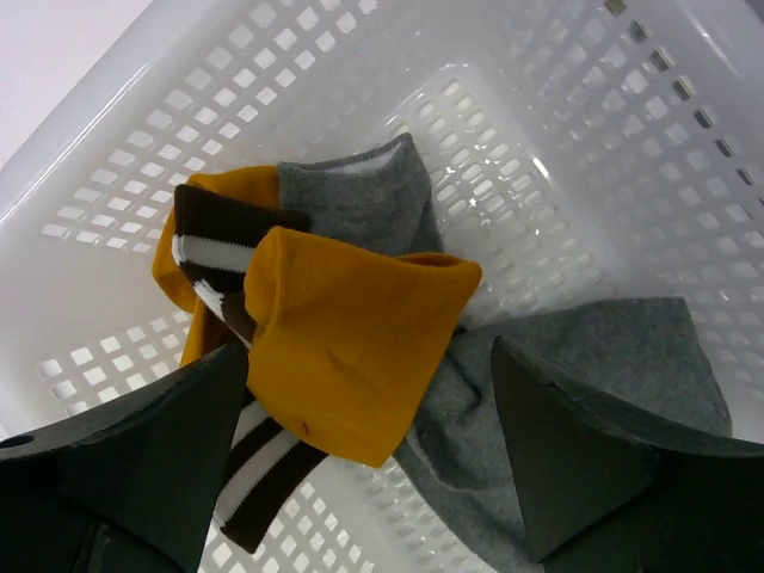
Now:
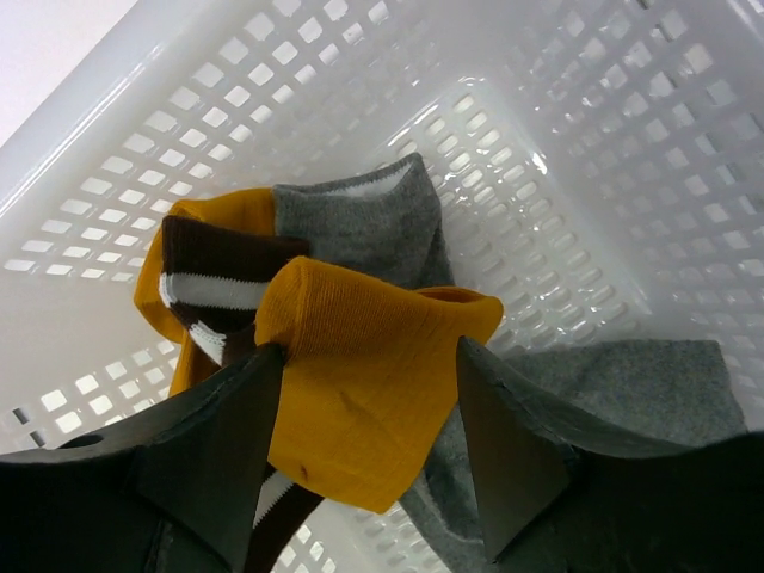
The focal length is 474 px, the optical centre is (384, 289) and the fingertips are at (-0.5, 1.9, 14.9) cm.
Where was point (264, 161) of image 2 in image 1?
[269, 141]
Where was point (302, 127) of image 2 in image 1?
[303, 109]
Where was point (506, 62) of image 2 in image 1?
[487, 49]
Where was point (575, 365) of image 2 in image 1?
[557, 327]
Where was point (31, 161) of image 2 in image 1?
[66, 134]
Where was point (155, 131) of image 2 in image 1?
[173, 109]
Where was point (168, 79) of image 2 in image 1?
[184, 61]
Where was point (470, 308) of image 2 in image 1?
[447, 272]
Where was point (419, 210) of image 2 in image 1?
[410, 185]
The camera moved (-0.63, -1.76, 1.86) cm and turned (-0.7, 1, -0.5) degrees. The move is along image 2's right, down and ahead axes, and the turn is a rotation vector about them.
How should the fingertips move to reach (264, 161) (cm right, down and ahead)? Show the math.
Same point in image 1: (269, 141)
Lens distortion: small
With the camera's turn undone = (269, 141) rotated by (0.7, -1, 0.5) degrees = (261, 133)
Parallax in y = 133 - 161 = -28 px
Pixels from centre = 133 - 289 = -156 px
Depth = (focal length * move down - pixels from centre * move ahead) / parallax = (474 * (-1.76) - (-156) * 1.86) / (-28) = (-834.24 - (-290.16)) / (-28) = -544.08 / (-28) = 19.4 cm
Right of the camera = (x - centre x) * depth / focal length = (264 - 384) * 19.4 / 474 = -4.9 cm
Down from the camera = (y - centre y) * depth / focal length = (161 - 289) * 19.4 / 474 = -5.2 cm
Offset = (right, down, depth) - fingertips = (-4.9, -5.2, 19.4) - (-0.5, 1.9, 14.9) = (-4.4, -7.1, 4.5) cm
Between the fingers? no
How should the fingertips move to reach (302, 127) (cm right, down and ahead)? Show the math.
Same point in image 1: (303, 109)
Lens distortion: small
With the camera's turn undone = (303, 109) rotated by (0.7, -1, 0.5) degrees = (296, 101)
Parallax in y = 101 - 127 = -26 px
Pixels from centre = 101 - 289 = -188 px
Depth = (focal length * move down - pixels from centre * move ahead) / parallax = (474 * (-1.76) - (-188) * 1.86) / (-26) = (-834.24 - (-349.68)) / (-26) = -484.56 / (-26) = 18.6 cm
Right of the camera = (x - centre x) * depth / focal length = (302 - 384) * 18.6 / 474 = -3.2 cm
Down from the camera = (y - centre y) * depth / focal length = (127 - 289) * 18.6 / 474 = -6.4 cm
Offset = (right, down, depth) - fingertips = (-3.2, -6.4, 18.6) - (-0.5, 1.9, 14.9) = (-2.7, -8.3, 3.7) cm
Between the fingers? no
